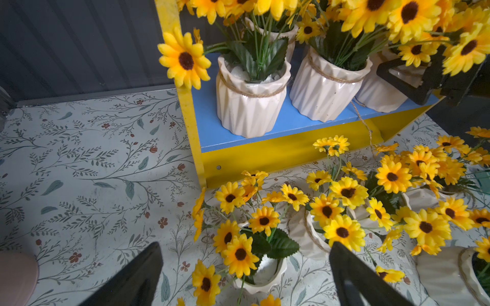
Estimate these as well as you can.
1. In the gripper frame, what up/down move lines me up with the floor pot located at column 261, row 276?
down: 15.3 cm
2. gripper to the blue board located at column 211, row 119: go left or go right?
left
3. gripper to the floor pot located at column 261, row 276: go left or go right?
right
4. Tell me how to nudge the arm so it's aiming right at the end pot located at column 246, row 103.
right: 0.2 cm; up: 4.8 cm
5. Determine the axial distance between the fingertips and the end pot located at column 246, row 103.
13.2 cm
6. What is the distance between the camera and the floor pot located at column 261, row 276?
23.0 cm
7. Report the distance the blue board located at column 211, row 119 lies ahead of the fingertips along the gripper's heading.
17.9 cm
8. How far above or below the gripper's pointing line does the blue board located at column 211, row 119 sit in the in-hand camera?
up: 1.6 cm
